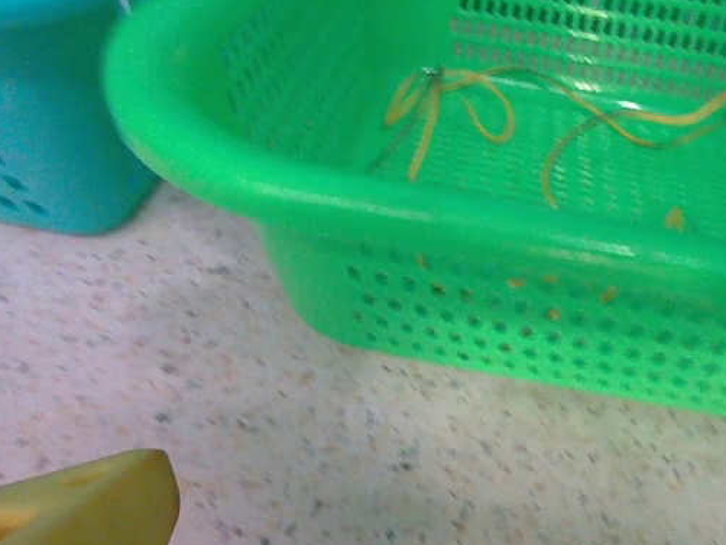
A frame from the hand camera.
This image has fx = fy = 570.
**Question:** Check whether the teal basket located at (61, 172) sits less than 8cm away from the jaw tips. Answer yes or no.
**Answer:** No.

